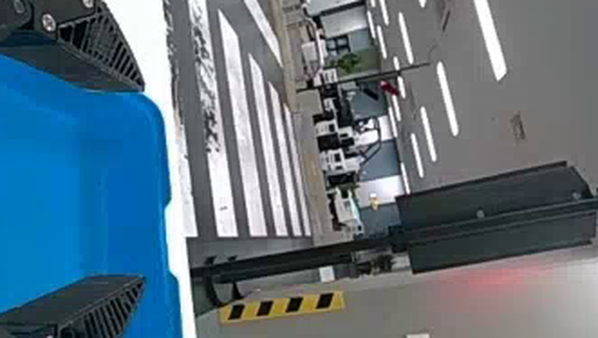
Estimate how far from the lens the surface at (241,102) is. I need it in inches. approximately 157.8 in
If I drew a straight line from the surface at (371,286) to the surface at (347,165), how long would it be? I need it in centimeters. approximately 767.5 cm
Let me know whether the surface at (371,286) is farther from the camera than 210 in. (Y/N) N
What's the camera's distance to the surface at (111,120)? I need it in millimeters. approximately 438 mm
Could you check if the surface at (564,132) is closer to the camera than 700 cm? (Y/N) Y
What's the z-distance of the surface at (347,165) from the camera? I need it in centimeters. approximately 1002.6 cm
